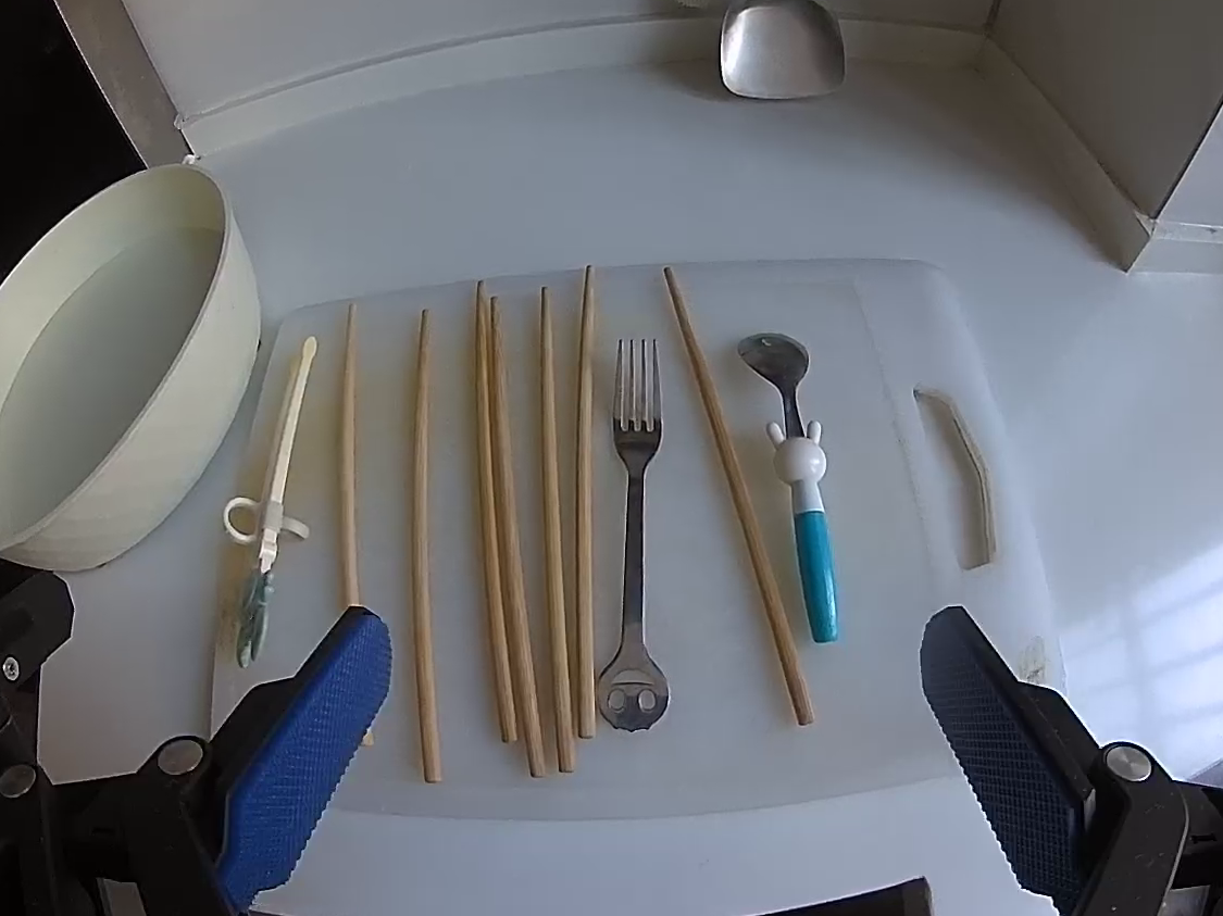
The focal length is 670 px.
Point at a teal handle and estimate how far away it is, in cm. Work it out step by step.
Location: (811, 532)
Edge pixels: (809, 509), (825, 642)
Apparent size = sqrt((825 - 809)^2 + (642 - 509)^2) = 134 px
Physical size ≈ 5.6 cm
Distance from the camera = focal length * physical size / apparent size = 670 * 5.6 / 134 = 28.0 cm
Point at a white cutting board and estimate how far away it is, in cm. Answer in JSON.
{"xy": [882, 359], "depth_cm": 33.3}
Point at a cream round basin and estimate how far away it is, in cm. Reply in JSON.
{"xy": [99, 402], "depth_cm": 32.2}
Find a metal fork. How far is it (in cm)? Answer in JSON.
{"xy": [637, 467], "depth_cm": 30.2}
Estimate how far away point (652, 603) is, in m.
0.274
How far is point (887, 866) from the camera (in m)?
0.221
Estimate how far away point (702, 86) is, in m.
0.472
